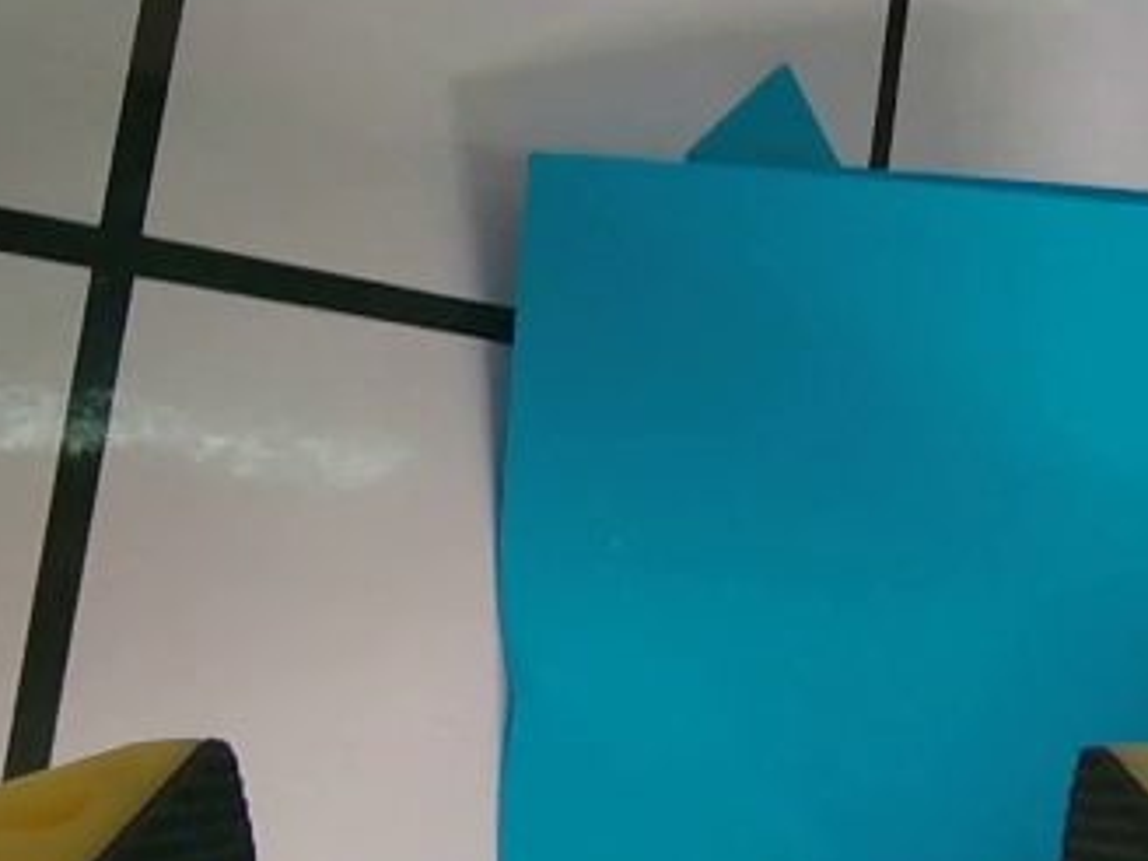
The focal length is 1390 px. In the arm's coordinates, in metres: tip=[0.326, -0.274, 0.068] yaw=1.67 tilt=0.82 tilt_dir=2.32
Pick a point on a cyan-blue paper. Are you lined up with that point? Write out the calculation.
Cyan-blue paper: pixel (897, 467)
Where the gripper would land if lowered vertically: (276, 644)
Error right in the image ≈ 0.064 m
Error up in the image ≈ 0.016 m
Image right, in the arm's axes = (cos(yaw), sin(yaw)) = (cos(1.67), sin(1.67)) = (-0.099, 0.995)
Image up, in the arm's axes = (-sin(yaw), cos(yaw)) = (-0.995, -0.099)
Move = error right * image right + error up * image up = 0.064 * (-0.099, 0.995) + 0.016 * (-0.995, -0.099) = (-0.022, 0.062) m
Target = tip + move = (0.326, -0.274) + (-0.022, 0.062) = (0.304, -0.212) m
Length of the move = sqrt((-0.022)^2 + 0.062^2) = 0.066 m
Lined up (within 0.02 m)? 0.066 >= 0.02, so no
